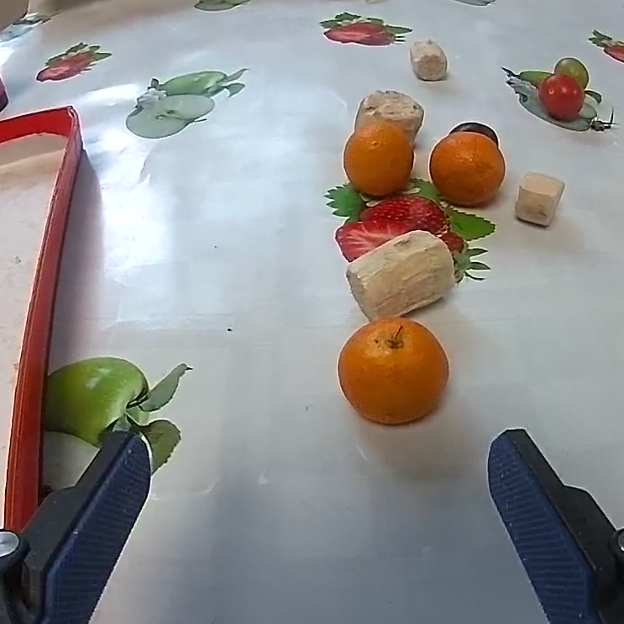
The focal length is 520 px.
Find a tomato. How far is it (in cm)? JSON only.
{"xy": [560, 94], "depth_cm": 28.6}
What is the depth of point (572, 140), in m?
0.287
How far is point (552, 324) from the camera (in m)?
0.196
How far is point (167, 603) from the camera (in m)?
0.133
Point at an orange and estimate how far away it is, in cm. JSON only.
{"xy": [392, 363], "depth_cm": 15.6}
